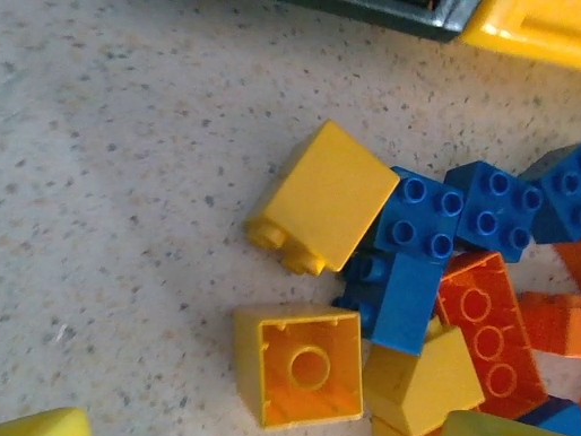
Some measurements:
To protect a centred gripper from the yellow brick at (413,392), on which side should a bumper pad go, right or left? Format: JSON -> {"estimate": "right"}
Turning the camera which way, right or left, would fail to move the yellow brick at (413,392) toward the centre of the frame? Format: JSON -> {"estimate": "left"}
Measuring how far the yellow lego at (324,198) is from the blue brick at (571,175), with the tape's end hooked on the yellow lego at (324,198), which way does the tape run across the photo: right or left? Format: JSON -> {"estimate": "right"}
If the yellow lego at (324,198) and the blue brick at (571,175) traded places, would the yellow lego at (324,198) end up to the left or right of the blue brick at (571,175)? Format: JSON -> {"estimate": "right"}
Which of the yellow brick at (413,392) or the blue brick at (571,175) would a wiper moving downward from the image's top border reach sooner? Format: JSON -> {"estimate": "the blue brick"}
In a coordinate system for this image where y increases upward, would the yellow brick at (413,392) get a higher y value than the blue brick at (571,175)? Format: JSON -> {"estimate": "no"}
